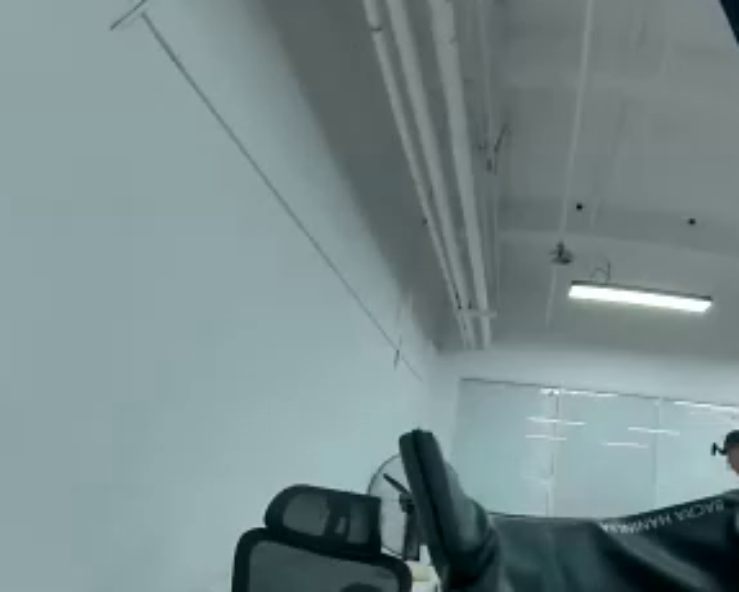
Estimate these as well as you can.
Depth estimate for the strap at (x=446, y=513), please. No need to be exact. Roughly 0.1 m
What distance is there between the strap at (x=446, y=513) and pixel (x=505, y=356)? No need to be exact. Roughly 4.2 m
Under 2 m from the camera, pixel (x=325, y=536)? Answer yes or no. Yes
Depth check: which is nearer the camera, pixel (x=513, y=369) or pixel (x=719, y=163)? Pixel (x=719, y=163)
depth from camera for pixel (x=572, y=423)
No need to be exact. Roughly 3.5 m
